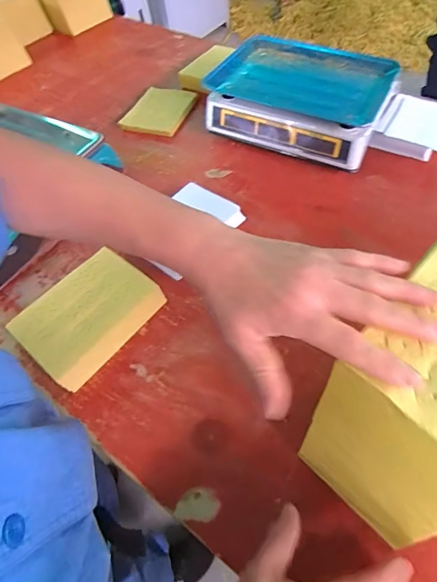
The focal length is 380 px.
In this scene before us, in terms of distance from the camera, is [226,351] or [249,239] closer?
[249,239]

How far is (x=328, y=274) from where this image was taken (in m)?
0.267

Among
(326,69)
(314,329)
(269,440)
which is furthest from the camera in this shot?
(326,69)

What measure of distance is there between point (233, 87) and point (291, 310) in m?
0.586

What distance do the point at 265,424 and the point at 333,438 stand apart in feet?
0.444

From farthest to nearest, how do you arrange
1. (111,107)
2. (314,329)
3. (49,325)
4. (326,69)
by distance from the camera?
(111,107) → (326,69) → (49,325) → (314,329)

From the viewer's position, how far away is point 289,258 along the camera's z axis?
277mm

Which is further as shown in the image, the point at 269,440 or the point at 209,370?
the point at 209,370

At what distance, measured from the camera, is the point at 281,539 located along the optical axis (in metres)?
0.350

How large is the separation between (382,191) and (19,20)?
105.9 centimetres

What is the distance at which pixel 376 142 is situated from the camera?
26.43 inches

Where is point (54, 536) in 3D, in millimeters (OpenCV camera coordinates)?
(-100, 150, 270)

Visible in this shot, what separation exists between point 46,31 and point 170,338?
3.321ft

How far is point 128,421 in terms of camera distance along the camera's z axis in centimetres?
48.5

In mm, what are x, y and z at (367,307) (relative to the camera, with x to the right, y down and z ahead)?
(102, 10, 257)

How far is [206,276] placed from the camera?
278mm

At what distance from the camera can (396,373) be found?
23.3 centimetres

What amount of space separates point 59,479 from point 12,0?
1.190 metres

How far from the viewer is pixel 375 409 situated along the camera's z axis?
256 millimetres

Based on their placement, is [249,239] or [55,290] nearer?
[249,239]

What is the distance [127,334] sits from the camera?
52.8 cm

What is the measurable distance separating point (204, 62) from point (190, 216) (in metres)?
0.724

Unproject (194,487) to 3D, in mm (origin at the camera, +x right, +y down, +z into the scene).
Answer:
(-23, 204, 440)
